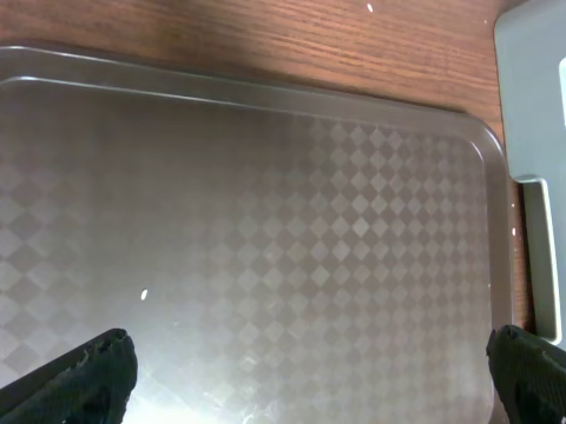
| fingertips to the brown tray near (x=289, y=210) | 182 mm |
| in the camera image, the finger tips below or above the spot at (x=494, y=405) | above |
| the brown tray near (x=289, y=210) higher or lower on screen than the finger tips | higher |
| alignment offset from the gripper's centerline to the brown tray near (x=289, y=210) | 14 mm to the left and 46 mm down |
